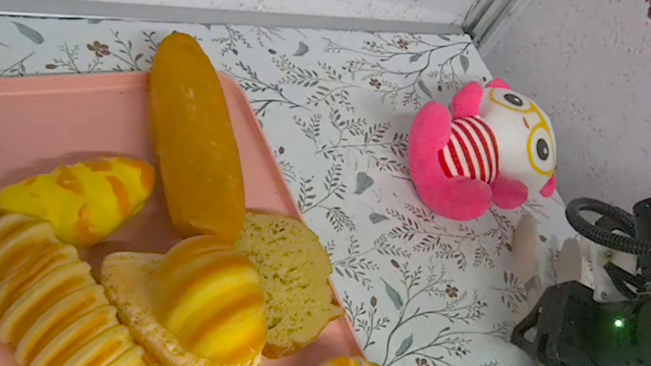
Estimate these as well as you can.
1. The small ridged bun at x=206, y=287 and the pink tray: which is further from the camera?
The pink tray, I'd say.
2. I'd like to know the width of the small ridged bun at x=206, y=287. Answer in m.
I'd say 0.071 m.
